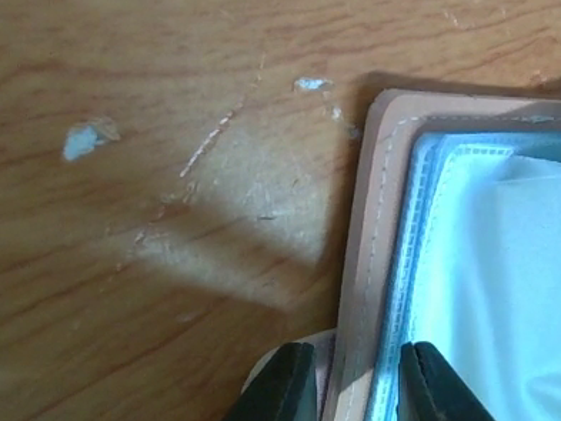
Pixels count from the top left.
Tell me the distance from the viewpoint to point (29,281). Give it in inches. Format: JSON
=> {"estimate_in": 2.8}
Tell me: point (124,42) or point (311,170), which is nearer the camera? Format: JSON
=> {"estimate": "point (124,42)"}
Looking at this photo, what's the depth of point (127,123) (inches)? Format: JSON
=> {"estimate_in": 2.8}
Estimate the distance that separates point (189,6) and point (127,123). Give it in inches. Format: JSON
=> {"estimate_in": 0.6}
